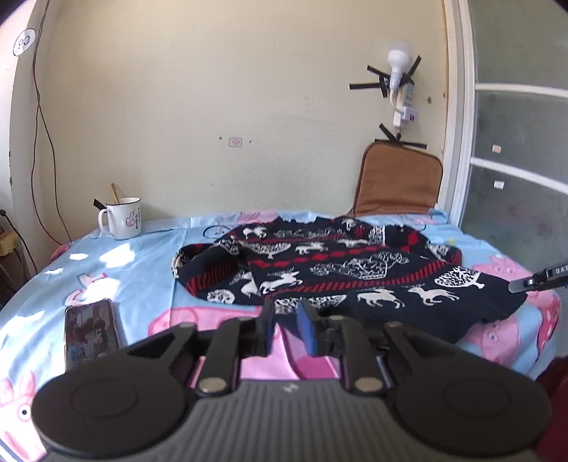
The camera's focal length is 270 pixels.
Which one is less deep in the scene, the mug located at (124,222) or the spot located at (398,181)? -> mug
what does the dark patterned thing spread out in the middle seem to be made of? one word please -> fabric
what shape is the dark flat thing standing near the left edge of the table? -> rectangular
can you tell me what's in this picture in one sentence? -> a black gripper reaches over a table with a pink and blue patterned cover, where a dark garment with red and white patterns is spread out, with a white mug to the left and a plain pale wall behind.
